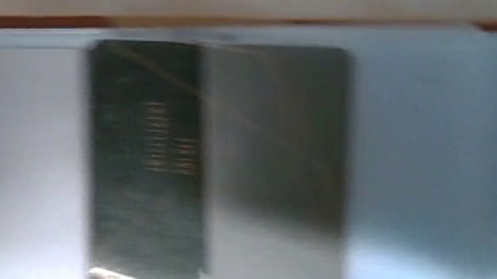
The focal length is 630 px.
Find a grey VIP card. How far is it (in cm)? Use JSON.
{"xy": [274, 110], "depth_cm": 12.3}
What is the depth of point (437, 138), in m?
0.116
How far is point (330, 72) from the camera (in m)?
0.119
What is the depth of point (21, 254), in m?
0.140
